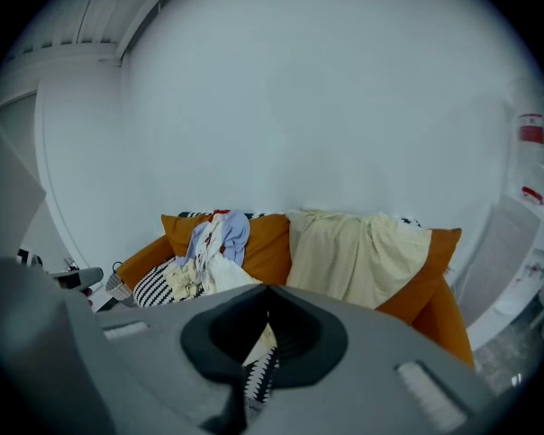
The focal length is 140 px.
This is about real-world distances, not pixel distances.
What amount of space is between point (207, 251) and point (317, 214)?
1.549 ft

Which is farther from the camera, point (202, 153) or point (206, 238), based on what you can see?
point (202, 153)

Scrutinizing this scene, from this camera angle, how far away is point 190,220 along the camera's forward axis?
722 mm

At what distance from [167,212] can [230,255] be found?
1072mm

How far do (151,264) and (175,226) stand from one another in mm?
372

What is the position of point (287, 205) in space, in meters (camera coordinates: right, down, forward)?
(0.075, -0.056, 0.644)

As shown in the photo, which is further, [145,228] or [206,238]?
[145,228]

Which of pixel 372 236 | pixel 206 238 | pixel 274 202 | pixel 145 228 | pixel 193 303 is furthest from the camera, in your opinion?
pixel 145 228

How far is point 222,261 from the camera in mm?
533

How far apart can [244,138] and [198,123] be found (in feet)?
1.08

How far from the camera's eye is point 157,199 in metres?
1.13

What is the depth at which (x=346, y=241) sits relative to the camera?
337 millimetres

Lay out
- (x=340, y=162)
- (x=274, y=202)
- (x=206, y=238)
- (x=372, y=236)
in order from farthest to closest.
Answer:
(x=274, y=202), (x=206, y=238), (x=340, y=162), (x=372, y=236)

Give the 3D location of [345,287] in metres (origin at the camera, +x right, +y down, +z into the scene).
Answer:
(0.189, 0.180, 0.302)

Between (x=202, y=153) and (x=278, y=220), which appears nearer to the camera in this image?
(x=278, y=220)

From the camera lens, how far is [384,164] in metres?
0.41

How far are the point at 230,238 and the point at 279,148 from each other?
0.43 metres

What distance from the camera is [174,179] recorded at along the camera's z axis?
0.89m

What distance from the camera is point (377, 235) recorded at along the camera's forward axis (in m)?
0.29

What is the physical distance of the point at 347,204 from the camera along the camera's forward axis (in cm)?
52.9

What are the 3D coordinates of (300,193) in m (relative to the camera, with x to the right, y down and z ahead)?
(0.126, -0.108, 0.591)

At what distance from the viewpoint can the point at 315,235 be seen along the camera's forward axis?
15.40 inches

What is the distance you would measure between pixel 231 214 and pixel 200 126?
1.774 feet
